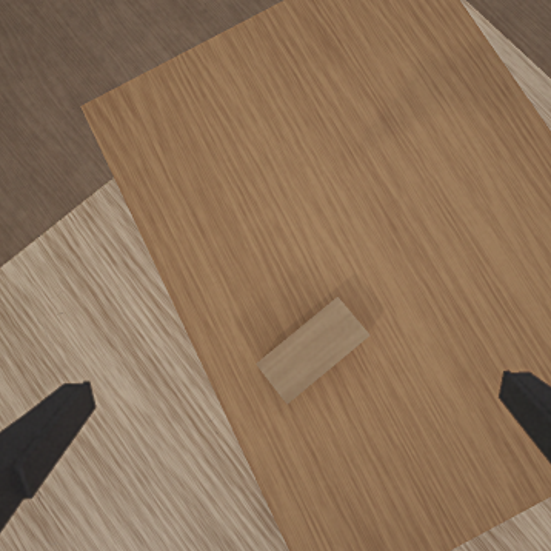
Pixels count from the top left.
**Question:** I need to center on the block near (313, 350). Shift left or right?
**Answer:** The block near (313, 350)? right.

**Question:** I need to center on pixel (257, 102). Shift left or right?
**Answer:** Pixel (257, 102)? left.

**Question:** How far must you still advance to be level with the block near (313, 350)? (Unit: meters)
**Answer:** 0.096 m more.

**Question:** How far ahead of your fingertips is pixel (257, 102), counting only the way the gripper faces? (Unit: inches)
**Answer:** About 7.2 in.

